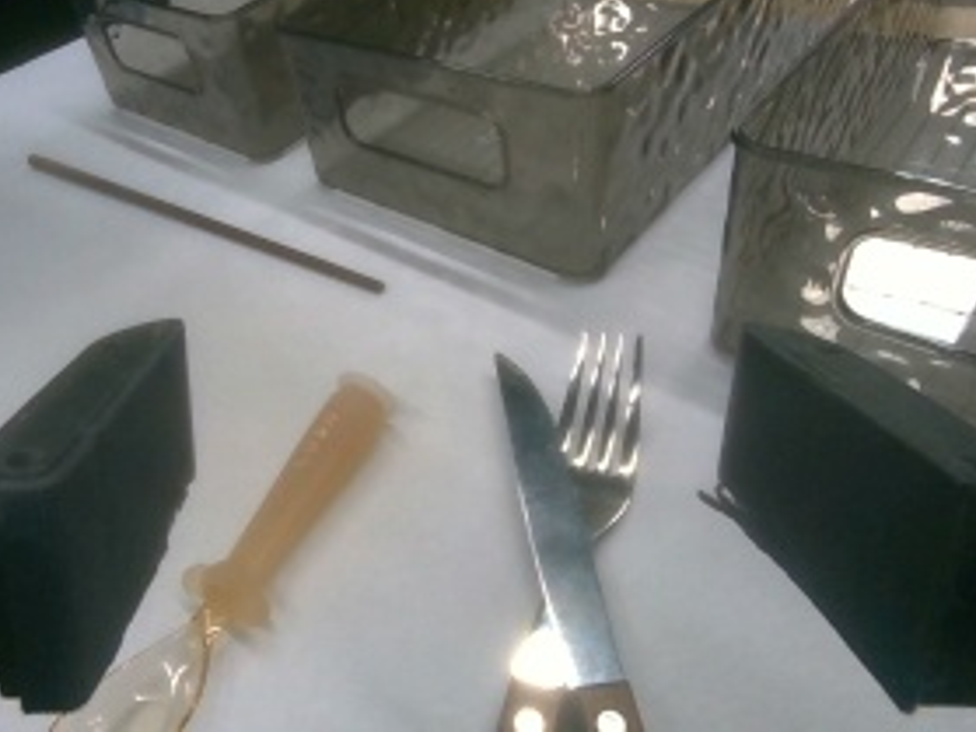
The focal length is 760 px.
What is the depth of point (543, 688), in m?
0.170
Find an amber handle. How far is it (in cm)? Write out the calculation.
Location: (334, 446)
Opposite edges: (211, 615), (388, 393)
Apparent span = sqrt((388 - 211)**2 + (615 - 393)**2) = 284 px
Real span ~ 8.3 cm
Distance = focal length * real span / apparent span = 760 * 8.3 / 284 = 22.2 cm
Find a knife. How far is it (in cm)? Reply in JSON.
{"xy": [554, 530], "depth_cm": 19.8}
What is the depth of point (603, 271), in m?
0.281
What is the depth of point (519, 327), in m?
0.270
